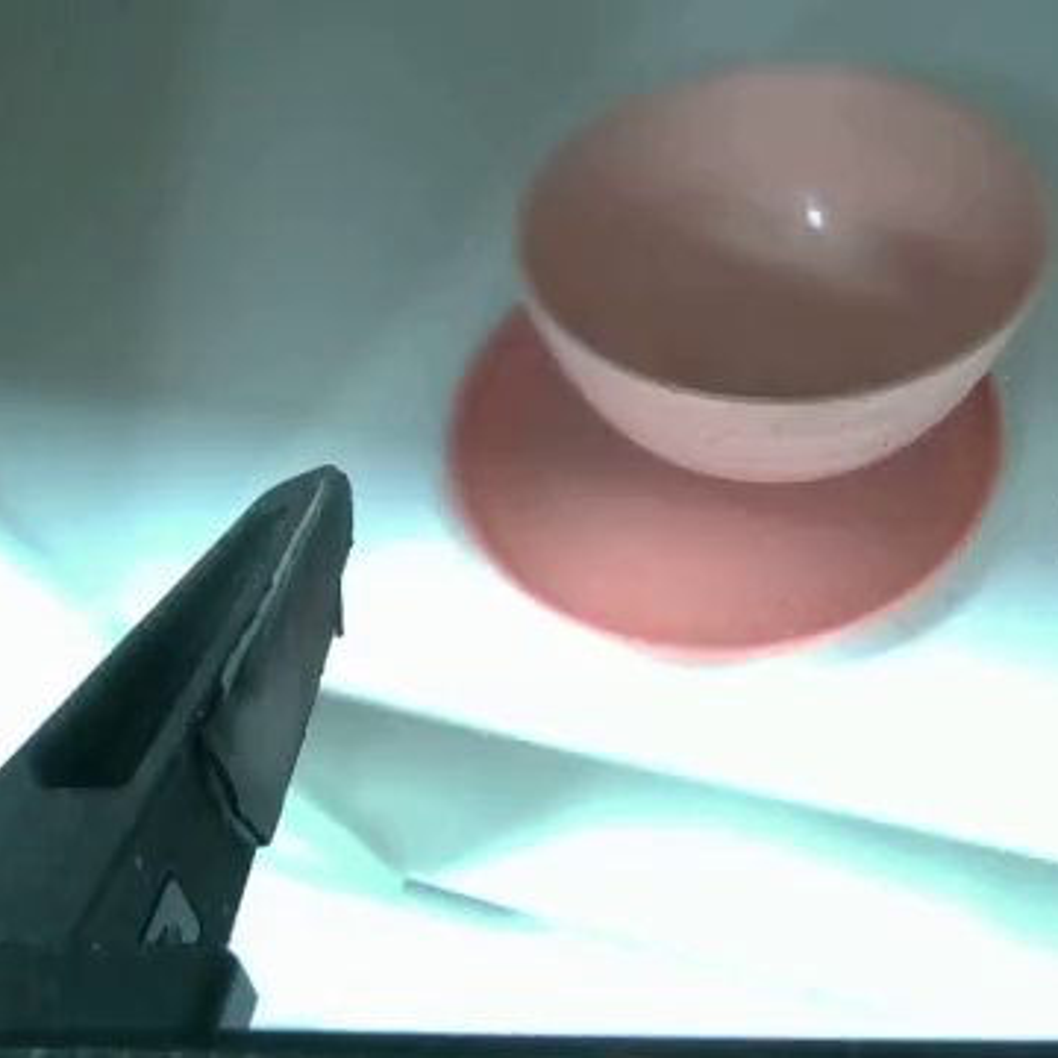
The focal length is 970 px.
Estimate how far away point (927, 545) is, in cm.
30.9
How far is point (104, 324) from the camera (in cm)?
41.5
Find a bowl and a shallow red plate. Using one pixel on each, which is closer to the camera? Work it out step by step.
Bowl: at (786, 233), depth ≈ 35.4 cm
Shallow red plate: at (706, 568), depth ≈ 31.1 cm
Comparison: 31.1 < 35.4
Closer: shallow red plate
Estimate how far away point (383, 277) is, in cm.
42.8
